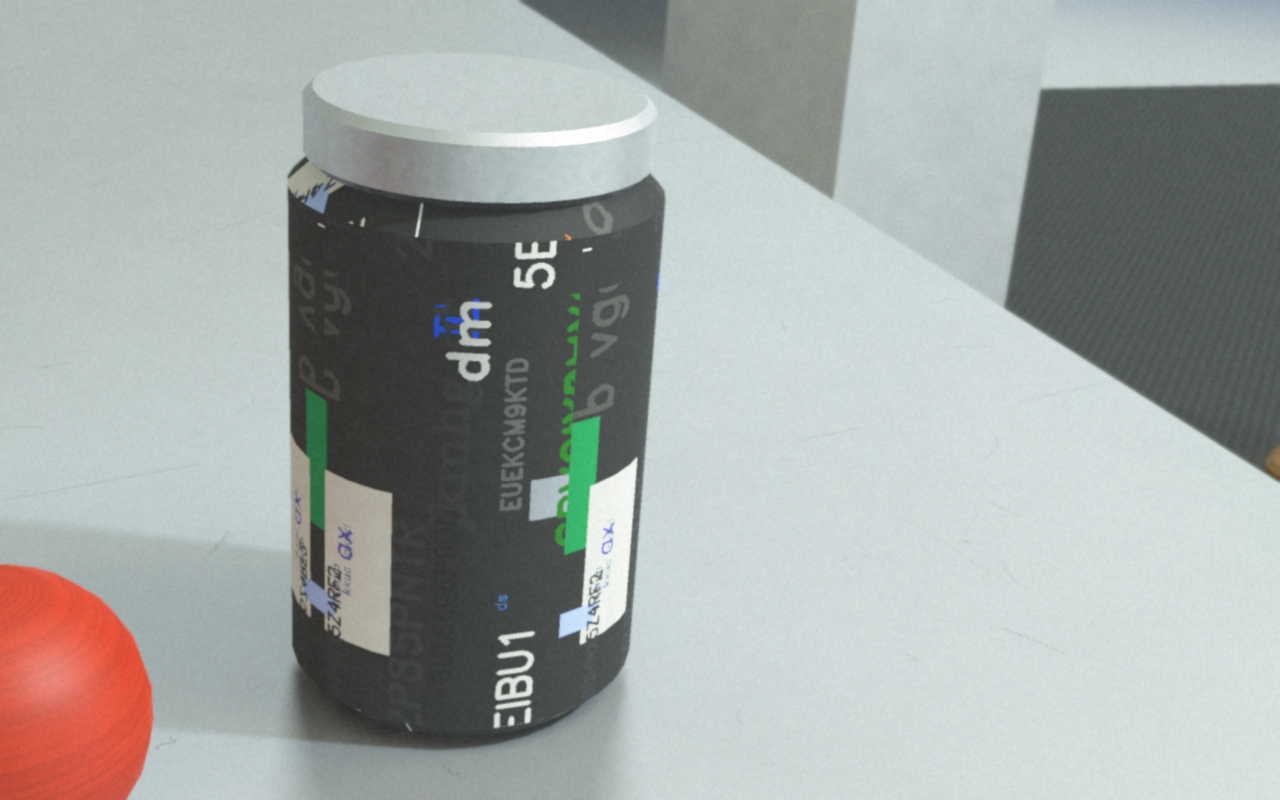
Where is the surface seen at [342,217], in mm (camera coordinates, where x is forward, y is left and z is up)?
(332, 58, 35)

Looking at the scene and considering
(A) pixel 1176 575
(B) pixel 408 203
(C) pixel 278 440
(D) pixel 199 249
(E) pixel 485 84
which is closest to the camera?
(B) pixel 408 203

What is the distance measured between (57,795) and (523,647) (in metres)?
0.101

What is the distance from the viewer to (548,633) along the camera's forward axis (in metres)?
0.366

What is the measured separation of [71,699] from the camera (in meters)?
0.303

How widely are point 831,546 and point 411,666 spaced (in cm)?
14.9

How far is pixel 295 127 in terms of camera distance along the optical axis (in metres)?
0.835

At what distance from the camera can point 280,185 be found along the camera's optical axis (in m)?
0.745

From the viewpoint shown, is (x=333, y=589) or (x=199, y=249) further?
(x=199, y=249)

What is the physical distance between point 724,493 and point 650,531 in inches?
1.36

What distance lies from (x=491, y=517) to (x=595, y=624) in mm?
42

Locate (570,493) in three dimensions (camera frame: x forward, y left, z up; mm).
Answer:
(355, 14, -19)

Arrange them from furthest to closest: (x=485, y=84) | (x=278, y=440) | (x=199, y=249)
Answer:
(x=199, y=249) > (x=278, y=440) > (x=485, y=84)

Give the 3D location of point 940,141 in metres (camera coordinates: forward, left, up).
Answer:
(2.455, -0.432, 0.371)

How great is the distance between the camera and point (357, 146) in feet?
1.075

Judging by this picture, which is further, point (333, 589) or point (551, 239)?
point (333, 589)

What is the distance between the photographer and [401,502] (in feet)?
1.142

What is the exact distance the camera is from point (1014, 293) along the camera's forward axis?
11.646 feet

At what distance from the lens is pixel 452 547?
351 millimetres

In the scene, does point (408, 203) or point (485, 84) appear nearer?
point (408, 203)

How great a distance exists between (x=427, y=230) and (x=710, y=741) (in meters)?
0.134

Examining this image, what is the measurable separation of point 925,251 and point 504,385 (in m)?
2.239

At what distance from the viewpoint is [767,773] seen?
372 millimetres
